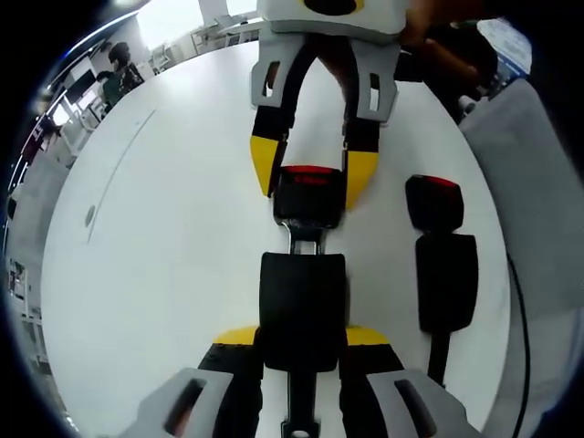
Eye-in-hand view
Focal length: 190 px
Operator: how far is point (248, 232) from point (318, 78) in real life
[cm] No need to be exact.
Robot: 28
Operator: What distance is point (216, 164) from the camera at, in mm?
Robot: 180
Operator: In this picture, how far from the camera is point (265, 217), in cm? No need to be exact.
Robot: 16
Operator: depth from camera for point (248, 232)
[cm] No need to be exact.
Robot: 15
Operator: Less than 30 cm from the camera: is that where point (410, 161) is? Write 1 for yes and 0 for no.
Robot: 1
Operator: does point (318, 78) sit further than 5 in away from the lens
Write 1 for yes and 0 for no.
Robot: 1
